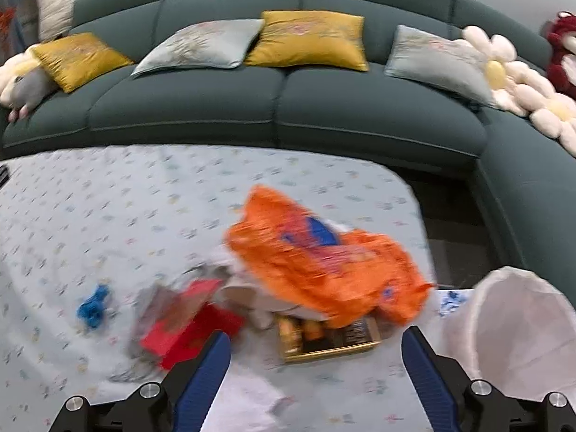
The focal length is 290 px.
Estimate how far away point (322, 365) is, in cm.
26.3
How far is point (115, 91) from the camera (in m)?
0.742
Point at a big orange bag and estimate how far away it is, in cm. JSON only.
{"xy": [327, 259], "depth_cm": 25.3}
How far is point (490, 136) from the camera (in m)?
0.803
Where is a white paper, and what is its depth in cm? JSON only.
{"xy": [242, 428], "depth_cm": 20.0}
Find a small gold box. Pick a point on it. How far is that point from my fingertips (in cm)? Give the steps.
Where the fingertips would meet: at (313, 329), depth: about 13.1 cm
Small gold box: at (332, 338), depth: about 26.8 cm
Ahead = object depth - fingertip depth = 26.8 - 13.1 = 13.7 cm
Right of the fingertips: about 1.8 cm
Down from the fingertips: about 4.6 cm
Distance = sqrt(ahead^2 + right^2 + down^2) = sqrt(13.7^2 + 1.8^2 + 4.6^2) = 14.6 cm
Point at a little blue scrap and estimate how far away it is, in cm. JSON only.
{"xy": [93, 307], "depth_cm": 24.0}
